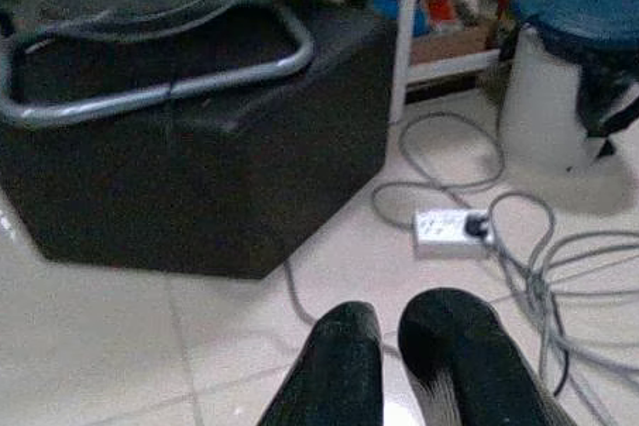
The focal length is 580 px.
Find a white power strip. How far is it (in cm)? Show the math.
Position in the image: (452, 227)
Opposite edges: (414, 233), (493, 233)
Apparent size = 493 − 414 = 79 px
Real size ≈ 13.8 cm
Distance = focal length × real size ÷ apparent size = 580 × 13.8 ÷ 79 = 101.3 cm
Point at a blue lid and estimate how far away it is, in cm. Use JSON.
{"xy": [591, 9], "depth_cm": 96.6}
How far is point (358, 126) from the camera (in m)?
1.00
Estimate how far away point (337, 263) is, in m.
1.00
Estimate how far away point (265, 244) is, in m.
0.93
